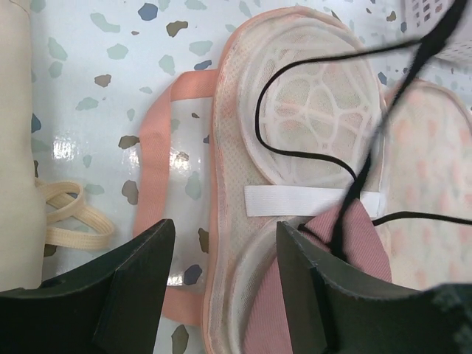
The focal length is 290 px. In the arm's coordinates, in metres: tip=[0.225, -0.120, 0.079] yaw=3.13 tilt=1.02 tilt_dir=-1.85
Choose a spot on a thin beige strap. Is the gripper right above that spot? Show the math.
Thin beige strap: at (69, 206)
Where the gripper would land: (191, 222)
Gap right in the image ≈ -0.077 m
Gap up in the image ≈ 0.010 m
Image right, in the arm's axes = (cos(yaw), sin(yaw)) = (cos(3.13), sin(3.13)) = (-1.000, 0.012)
Image up, in the arm's axes = (-sin(yaw), cos(yaw)) = (-0.012, -1.000)
Move = gap right · image right + gap up · image up = -0.077 · (-1.000, 0.012) + 0.010 · (-0.012, -1.000) = (0.077, -0.011) m
Goal = tip + move = (0.225, -0.120) + (0.077, -0.011) = (0.302, -0.131) m
Distance to move = √(0.077² + (-0.011)²) = 0.078 m
Lined up (within 0.02 m)? 0.078 ≥ 0.02, so no
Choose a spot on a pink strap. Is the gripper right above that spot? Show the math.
Pink strap: at (182, 305)
Where the gripper would land: (191, 222)
Gap right in the image ≈ -0.006 m
Gap up in the image ≈ -0.056 m
Image right, in the arm's axes = (cos(yaw), sin(yaw)) = (cos(3.13), sin(3.13)) = (-1.000, 0.012)
Image up, in the arm's axes = (-sin(yaw), cos(yaw)) = (-0.012, -1.000)
Move = gap right · image right + gap up · image up = -0.006 · (-1.000, 0.012) + (-0.056) · (-0.012, -1.000) = (0.007, 0.056) m
Goal = tip + move = (0.225, -0.120) + (0.007, 0.056) = (0.232, -0.064) m
Distance to move = √(0.007² + 0.056²) = 0.056 m
Lined up (within 0.02 m)? 0.056 ≥ 0.02, so no
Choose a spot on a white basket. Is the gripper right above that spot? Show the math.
White basket: at (423, 14)
Where the gripper would land: (191, 222)
Gap right in the image ≈ 0.248 m
Gap up in the image ≈ 0.227 m
Image right, in the arm's axes = (cos(yaw), sin(yaw)) = (cos(3.13), sin(3.13)) = (-1.000, 0.012)
Image up, in the arm's axes = (-sin(yaw), cos(yaw)) = (-0.012, -1.000)
Move = gap right · image right + gap up · image up = 0.248 · (-1.000, 0.012) + 0.227 · (-0.012, -1.000) = (-0.251, -0.224) m
Goal = tip + move = (0.225, -0.120) + (-0.251, -0.224) = (-0.026, -0.344) m
Distance to move = √((-0.251)² + (-0.224)²) = 0.336 m
Lined up (within 0.02 m)? 0.336 ≥ 0.02, so no
